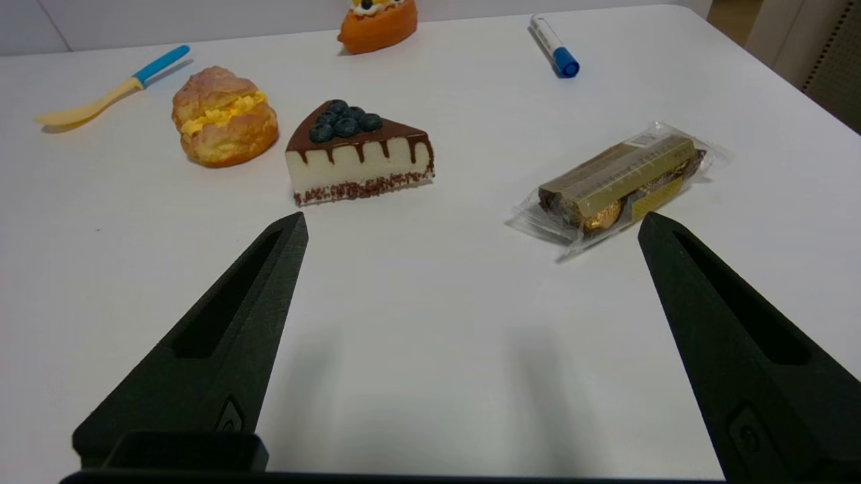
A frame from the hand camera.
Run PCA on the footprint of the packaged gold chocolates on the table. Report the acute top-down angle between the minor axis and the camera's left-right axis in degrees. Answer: Around 64°.
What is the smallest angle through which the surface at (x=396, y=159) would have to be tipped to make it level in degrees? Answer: Around 90°.
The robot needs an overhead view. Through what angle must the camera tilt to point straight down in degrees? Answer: Around 46°.
